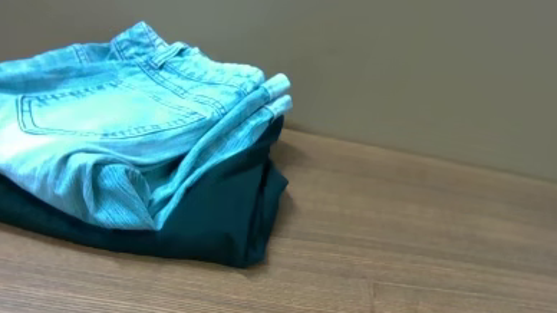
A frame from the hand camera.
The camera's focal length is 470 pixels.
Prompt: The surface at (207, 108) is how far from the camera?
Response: 47.1 cm.

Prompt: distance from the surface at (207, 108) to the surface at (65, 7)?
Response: 24.3 cm.

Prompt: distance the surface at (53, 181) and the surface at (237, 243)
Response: 13.4 cm.

